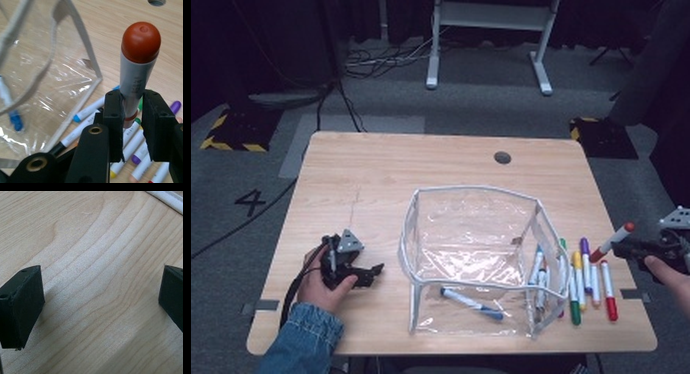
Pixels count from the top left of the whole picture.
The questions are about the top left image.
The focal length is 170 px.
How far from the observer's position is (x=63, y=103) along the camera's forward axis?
330mm

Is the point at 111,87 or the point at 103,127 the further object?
the point at 111,87

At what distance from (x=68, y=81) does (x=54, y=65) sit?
0.05 meters

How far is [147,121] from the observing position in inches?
3.33

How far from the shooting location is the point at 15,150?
11.92 inches

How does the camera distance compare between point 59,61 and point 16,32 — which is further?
point 59,61

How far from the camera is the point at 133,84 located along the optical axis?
0.08m

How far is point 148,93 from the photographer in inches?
3.68

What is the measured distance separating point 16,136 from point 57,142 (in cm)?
7.6

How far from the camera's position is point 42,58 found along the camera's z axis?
0.39m

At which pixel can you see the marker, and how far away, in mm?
(137, 72), 73 mm

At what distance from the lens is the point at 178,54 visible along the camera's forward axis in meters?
0.34

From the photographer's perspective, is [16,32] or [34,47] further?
[34,47]

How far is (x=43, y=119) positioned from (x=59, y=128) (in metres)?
0.04

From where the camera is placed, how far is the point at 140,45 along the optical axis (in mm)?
61

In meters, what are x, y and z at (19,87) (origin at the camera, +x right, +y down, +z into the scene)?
(-0.143, -0.008, 0.361)

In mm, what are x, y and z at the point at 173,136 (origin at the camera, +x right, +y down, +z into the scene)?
(35, 19, 66)

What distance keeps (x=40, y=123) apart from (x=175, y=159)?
285 millimetres
